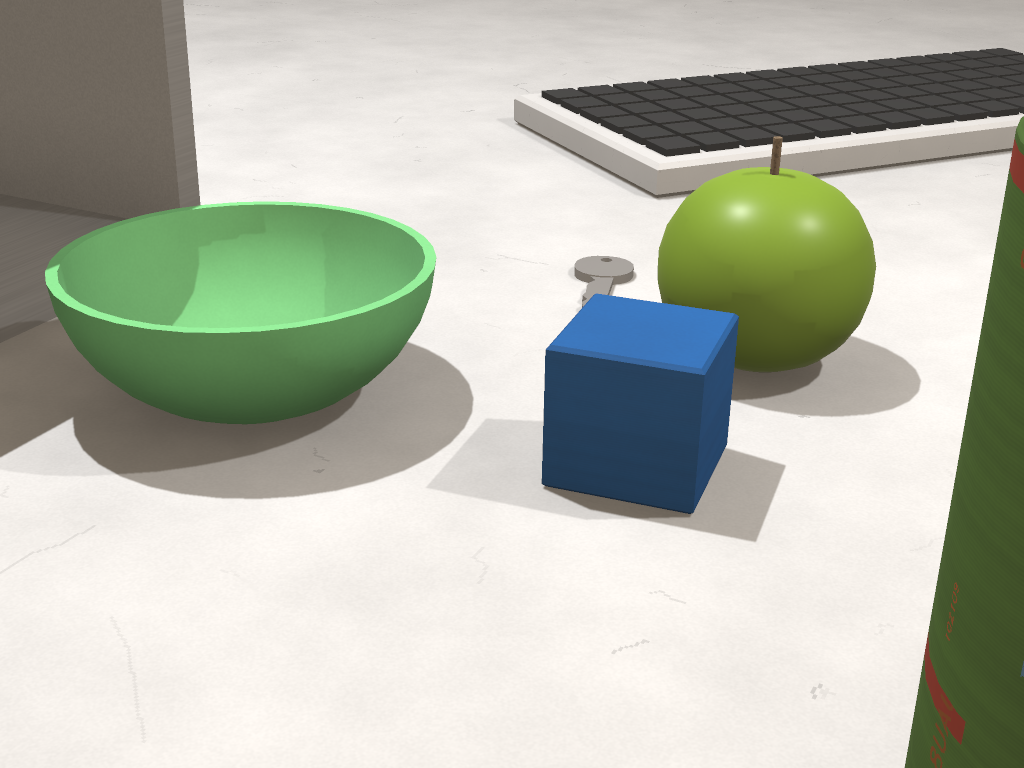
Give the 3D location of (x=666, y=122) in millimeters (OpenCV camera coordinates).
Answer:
(66, -112, 583)

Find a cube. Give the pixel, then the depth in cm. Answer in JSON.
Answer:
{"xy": [638, 401], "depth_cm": 30.8}

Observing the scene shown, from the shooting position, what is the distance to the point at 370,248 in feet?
1.29

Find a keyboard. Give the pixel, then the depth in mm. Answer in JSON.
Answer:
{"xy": [791, 104], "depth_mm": 619}

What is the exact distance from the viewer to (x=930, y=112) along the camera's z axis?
60.6 centimetres

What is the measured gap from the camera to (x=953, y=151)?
597 millimetres

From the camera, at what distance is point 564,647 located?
26.8cm

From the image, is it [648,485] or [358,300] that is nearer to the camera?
[648,485]

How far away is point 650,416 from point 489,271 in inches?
6.46

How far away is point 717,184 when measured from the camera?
1.229 feet

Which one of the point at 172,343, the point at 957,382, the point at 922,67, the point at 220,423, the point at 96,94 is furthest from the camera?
the point at 922,67

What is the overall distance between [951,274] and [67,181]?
1.015ft

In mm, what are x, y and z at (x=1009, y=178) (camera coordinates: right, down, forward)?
(59, -24, 160)

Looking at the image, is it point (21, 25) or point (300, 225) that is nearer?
point (300, 225)

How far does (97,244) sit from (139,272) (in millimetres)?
17

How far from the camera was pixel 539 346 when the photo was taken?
15.89 inches

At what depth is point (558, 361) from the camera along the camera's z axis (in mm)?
311

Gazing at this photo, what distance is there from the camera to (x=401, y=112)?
66.1cm

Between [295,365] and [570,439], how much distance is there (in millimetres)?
67
